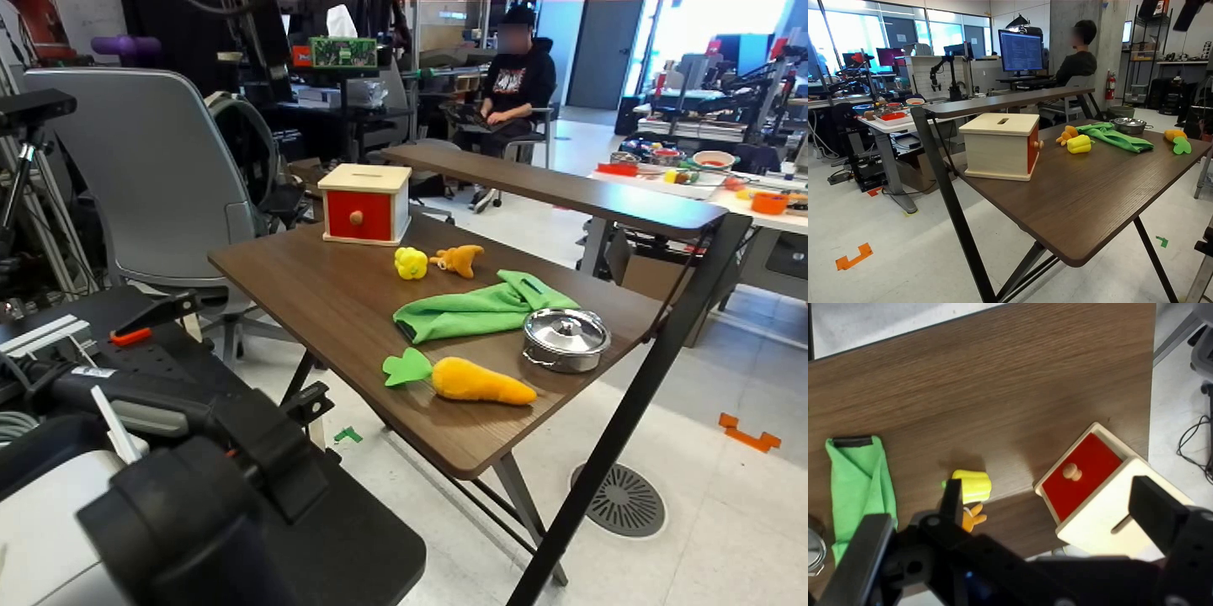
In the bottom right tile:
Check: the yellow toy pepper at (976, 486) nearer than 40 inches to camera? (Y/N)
Y
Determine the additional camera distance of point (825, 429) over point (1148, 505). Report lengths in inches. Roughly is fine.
approximately 10 inches
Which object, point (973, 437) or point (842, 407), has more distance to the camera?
point (973, 437)
